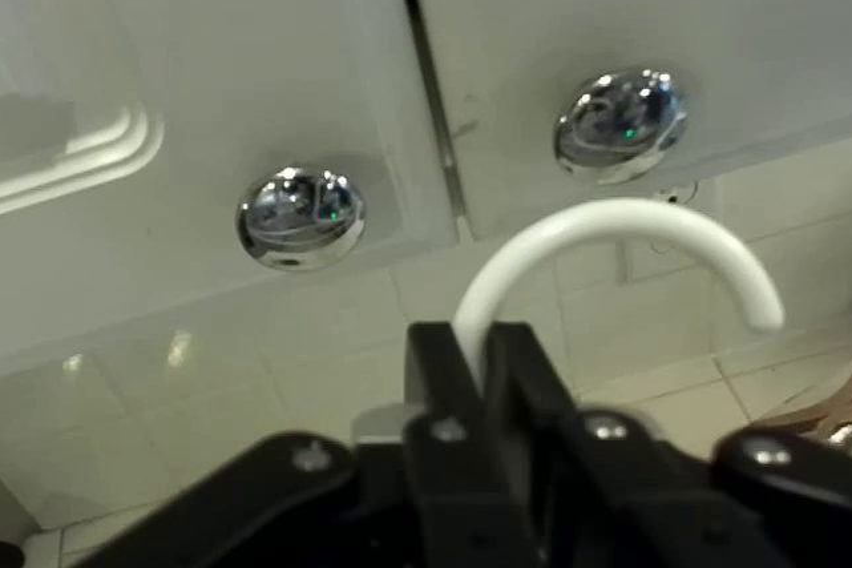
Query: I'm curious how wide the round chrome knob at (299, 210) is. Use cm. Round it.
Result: Around 3 centimeters
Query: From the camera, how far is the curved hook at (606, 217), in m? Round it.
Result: Around 0.17 meters
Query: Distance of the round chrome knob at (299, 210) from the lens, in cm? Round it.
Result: Around 23 centimeters
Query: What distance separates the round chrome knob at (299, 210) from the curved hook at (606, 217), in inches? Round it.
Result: Around 3 inches
